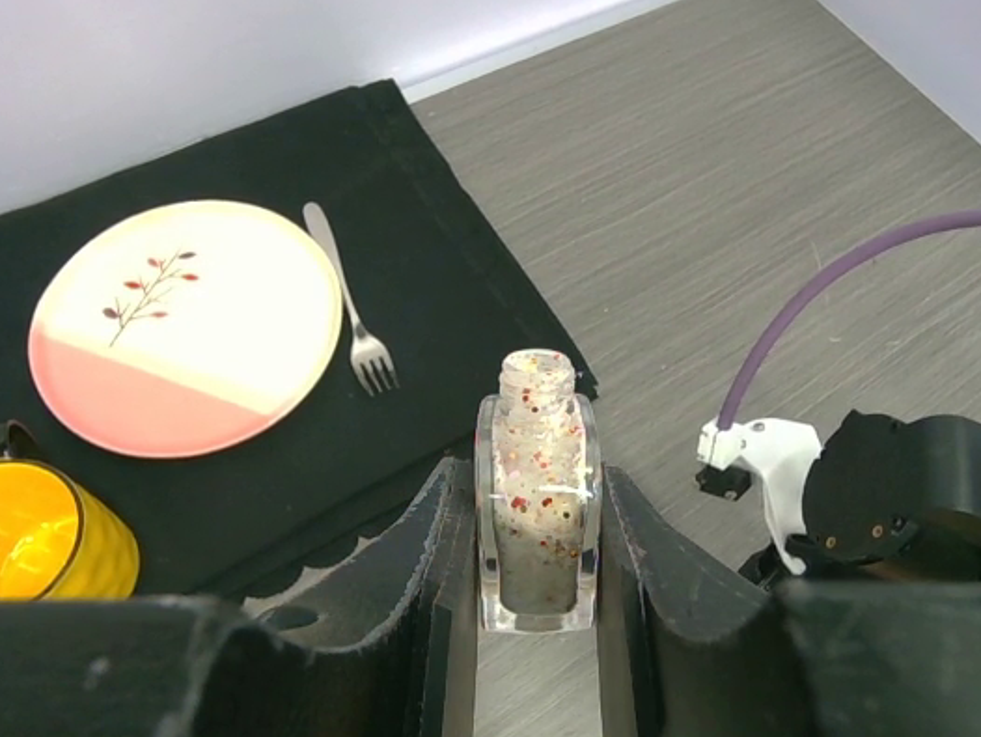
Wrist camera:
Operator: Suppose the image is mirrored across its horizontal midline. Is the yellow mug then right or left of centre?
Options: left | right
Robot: left
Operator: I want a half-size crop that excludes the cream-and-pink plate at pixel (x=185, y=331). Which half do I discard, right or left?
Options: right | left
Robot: left
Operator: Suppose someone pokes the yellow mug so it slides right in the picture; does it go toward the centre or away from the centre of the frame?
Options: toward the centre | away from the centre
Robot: toward the centre
